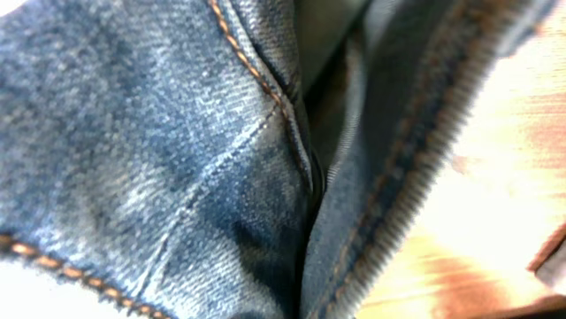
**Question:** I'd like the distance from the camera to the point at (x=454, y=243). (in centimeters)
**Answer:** 34.0 cm

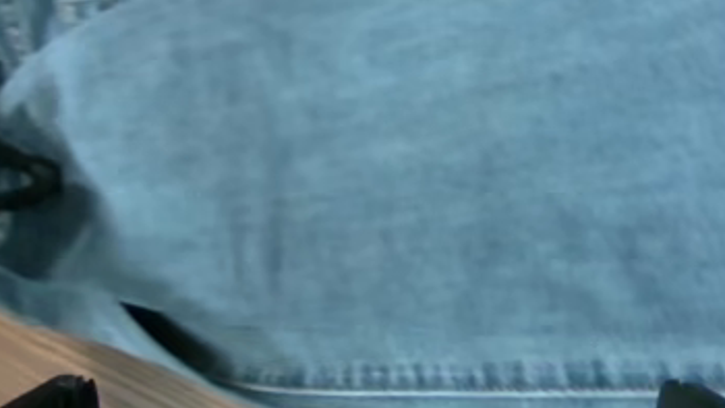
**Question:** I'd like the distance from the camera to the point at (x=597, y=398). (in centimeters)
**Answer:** 24.3 cm

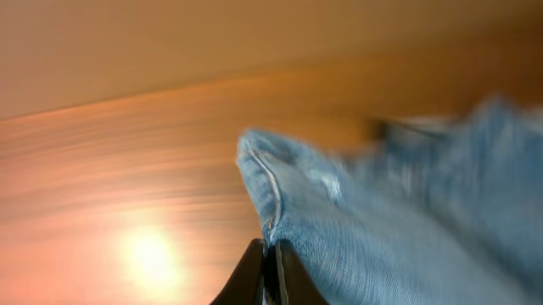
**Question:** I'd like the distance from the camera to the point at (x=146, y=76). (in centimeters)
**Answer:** 51.5 cm

